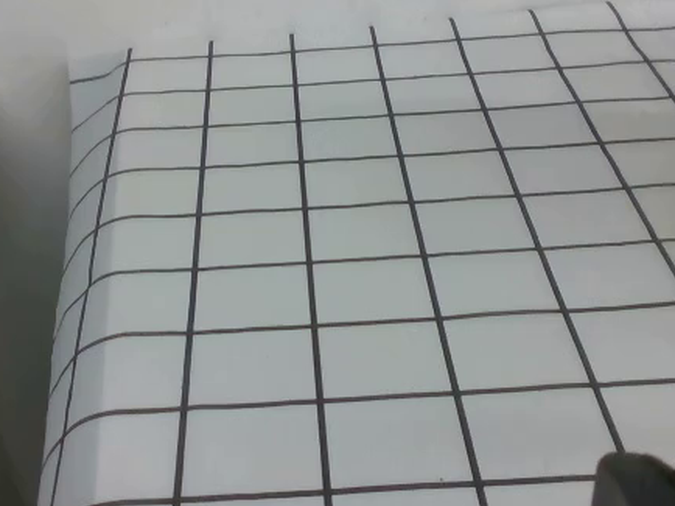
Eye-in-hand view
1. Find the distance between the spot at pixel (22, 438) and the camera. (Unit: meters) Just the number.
0.731
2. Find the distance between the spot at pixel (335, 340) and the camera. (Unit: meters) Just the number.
0.365
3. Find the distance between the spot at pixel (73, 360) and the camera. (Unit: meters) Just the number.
0.370
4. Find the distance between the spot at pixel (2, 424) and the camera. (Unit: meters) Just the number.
0.724
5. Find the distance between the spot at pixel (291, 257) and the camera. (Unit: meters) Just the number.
0.406
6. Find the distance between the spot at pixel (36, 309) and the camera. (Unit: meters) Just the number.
0.674
